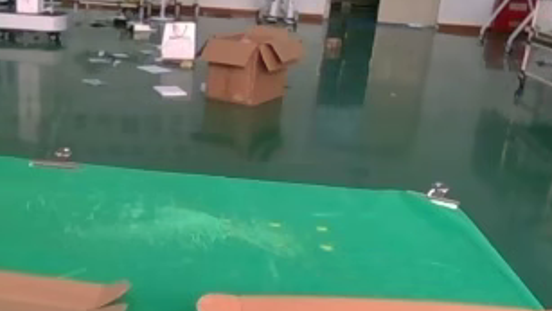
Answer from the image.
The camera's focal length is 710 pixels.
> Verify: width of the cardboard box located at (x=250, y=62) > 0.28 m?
yep
